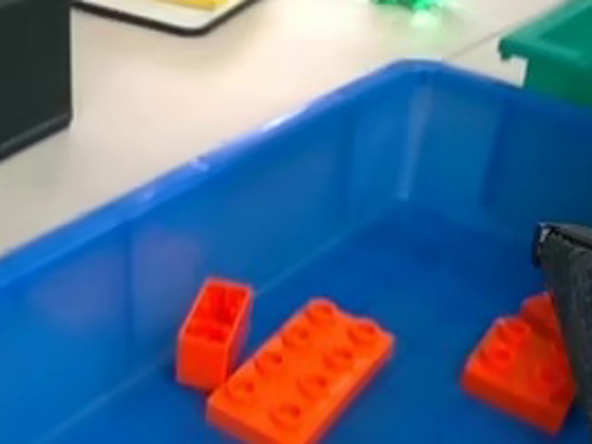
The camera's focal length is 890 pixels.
Weighing the spot at pixel (x=196, y=386) against the spot at pixel (x=261, y=48) for camera distance, the nearer is the spot at pixel (x=196, y=386).
Along the camera's viewing axis, the spot at pixel (x=541, y=409) is 10.8 in out.
Between the spot at pixel (x=241, y=225) and the spot at pixel (x=90, y=276), the object deeper in the scene is the spot at pixel (x=241, y=225).
The z-distance from the camera to the spot at pixel (x=171, y=252) is 10.6 in.
The camera sees the spot at pixel (x=151, y=218) at a depth of 10.1 in.
The actual distance between the spot at pixel (x=90, y=276) and the spot at pixel (x=171, y=252) is close to 1.3 in.
